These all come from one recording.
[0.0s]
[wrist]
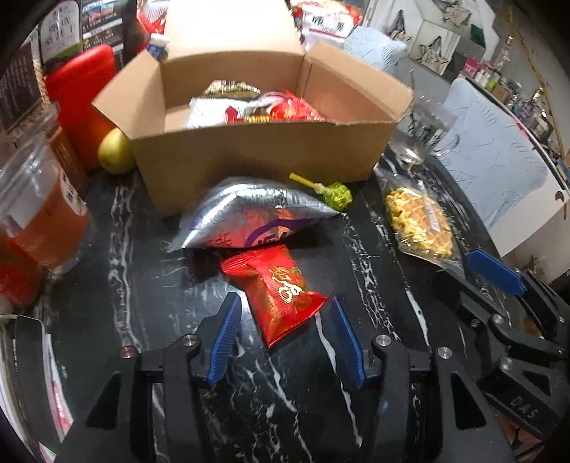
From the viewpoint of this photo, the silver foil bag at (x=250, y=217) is 5.8 in away.
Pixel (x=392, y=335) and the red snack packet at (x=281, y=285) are 4.2 in apart.
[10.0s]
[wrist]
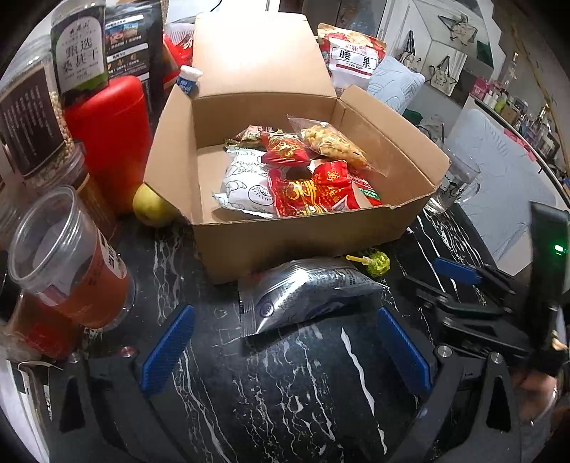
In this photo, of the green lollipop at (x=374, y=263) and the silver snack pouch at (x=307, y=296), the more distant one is the green lollipop.
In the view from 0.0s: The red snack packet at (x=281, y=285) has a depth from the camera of 5.3 in.
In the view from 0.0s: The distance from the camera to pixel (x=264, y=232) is 6.3 in.
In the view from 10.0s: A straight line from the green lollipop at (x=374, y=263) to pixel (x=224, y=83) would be 12.1 in long.
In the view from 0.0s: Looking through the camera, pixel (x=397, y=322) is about 6.4 in away.
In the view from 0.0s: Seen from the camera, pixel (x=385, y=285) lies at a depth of 7.0 in.
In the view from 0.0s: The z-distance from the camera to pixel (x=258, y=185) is 5.8 in.
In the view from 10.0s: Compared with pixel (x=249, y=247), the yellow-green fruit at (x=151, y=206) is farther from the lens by 1.2 in.
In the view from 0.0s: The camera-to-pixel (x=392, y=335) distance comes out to 6.1 in.
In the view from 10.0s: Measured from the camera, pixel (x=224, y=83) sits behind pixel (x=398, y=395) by 4.0 in.
